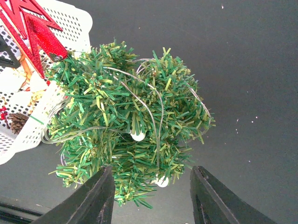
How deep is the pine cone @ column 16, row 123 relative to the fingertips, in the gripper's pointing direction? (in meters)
0.280 m

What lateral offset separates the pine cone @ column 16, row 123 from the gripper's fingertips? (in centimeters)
30.4 cm to the left

